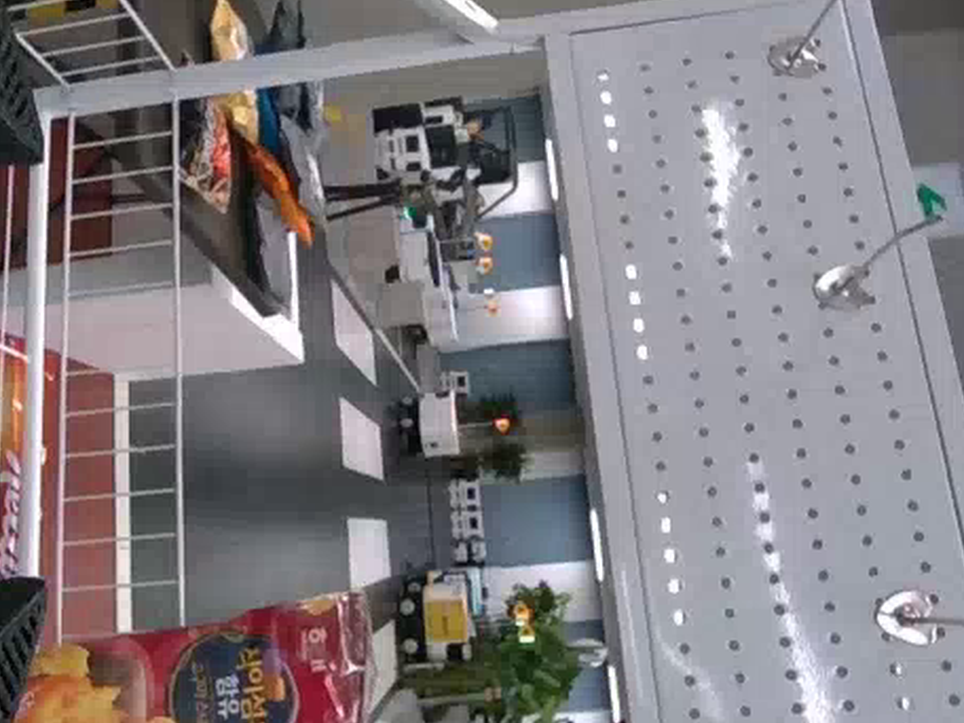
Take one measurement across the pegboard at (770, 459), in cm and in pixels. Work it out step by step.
Real size ~ 16.2 cm
Edges: (628, 480), (940, 436)
Size in pixels = sqrt((940 - 628)**2 + (480 - 436)**2) = 315 px
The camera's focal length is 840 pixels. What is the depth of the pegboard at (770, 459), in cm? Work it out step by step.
Depth = focal length * real size / size in pixels = 840 * 16.2 / 315 = 43.2 cm
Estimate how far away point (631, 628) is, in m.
0.437
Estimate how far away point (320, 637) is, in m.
0.456
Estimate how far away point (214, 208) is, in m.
1.429
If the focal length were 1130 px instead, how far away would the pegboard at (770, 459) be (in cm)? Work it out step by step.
Depth = focal length * real size / size in pixels = 1130 * 16.2 / 315 = 58.1 cm
